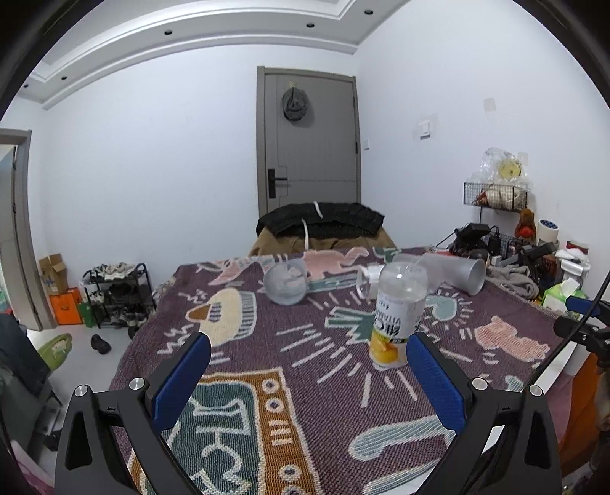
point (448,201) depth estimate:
41.2 in
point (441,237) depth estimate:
45.0 in
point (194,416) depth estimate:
7.7 in
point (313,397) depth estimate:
9.3 in
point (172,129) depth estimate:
55.1 in
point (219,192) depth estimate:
66.1 in
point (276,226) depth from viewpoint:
33.2 in
